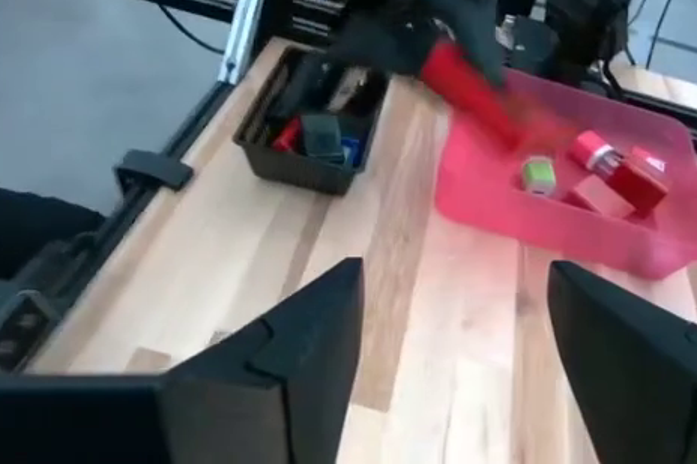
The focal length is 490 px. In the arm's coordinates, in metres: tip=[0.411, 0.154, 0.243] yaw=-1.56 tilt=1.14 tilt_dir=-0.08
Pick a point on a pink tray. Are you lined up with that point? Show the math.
Pink tray: at (649, 245)
Going straight down, the gripper lands: below the image
Error right in the image ≈ 0.242 m
Error up in the image ≈ 0.203 m
Image right, in the arm's axes = (cos(yaw), sin(yaw)) = (cos(-1.56), sin(-1.56)) = (0.011, -1.000)
Image up, in the arm's axes = (-sin(yaw), cos(yaw)) = (1.000, 0.011)
Move = error right · image right + error up · image up = 0.242 · (0.011, -1.000) + 0.203 · (1.000, 0.011) = (0.206, -0.240) m
Goal = tip + move = (0.411, 0.154) + (0.206, -0.240) = (0.617, -0.086) m
Distance to move = √(0.206² + (-0.240)²) = 0.316 m
Lined up (within 0.02 m)? 0.316 ≥ 0.02, so no
